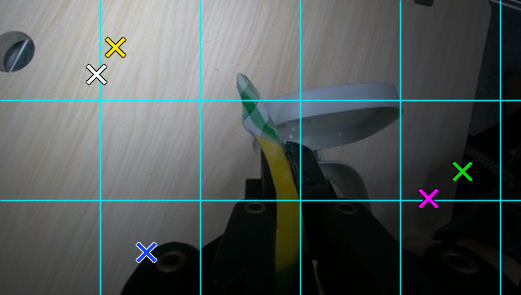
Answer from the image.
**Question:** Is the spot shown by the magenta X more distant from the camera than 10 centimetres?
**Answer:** yep

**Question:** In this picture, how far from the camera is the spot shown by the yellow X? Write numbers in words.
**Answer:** thirty centimetres

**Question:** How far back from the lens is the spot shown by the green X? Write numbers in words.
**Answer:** thirty centimetres

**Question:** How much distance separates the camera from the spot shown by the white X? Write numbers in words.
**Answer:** thirty centimetres

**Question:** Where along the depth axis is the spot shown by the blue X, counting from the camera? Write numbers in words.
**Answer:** twenty-seven centimetres

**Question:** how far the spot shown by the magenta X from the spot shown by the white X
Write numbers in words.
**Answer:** thirty-nine centimetres

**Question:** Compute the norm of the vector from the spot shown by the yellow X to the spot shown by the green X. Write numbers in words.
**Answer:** forty-two centimetres

